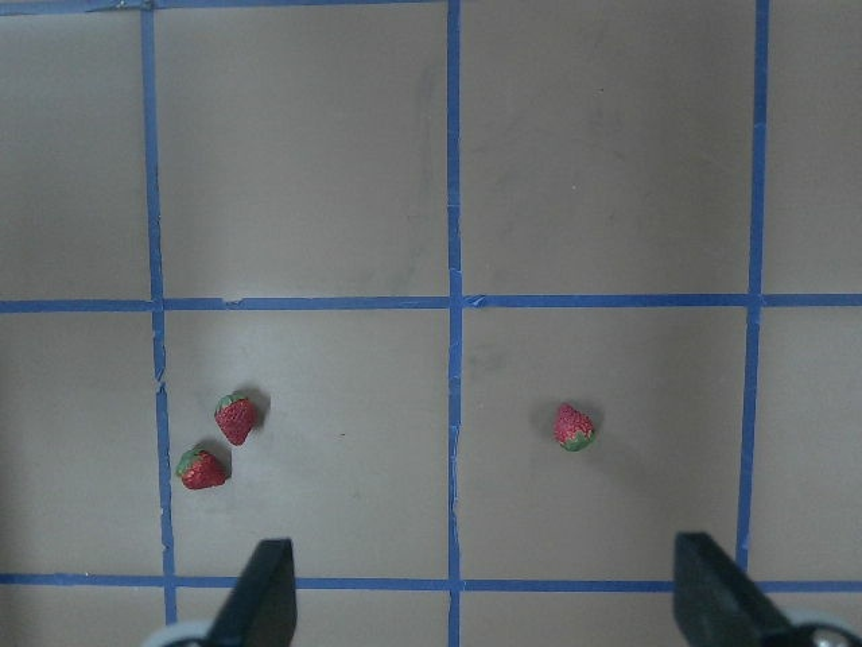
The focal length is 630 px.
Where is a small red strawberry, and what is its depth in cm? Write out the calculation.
Position in the image: (235, 414)
Opposite edges: (224, 433), (246, 397)
Span in the image = sqrt((246 - 224)^2 + (433 - 397)^2) = 42 px
True span ≈ 3.2 cm
Distance from the camera = focal length * true span / span in the image = 630 * 3.2 / 42 = 48.0 cm
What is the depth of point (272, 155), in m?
0.494
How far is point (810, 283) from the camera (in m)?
0.490
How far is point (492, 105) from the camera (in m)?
0.484
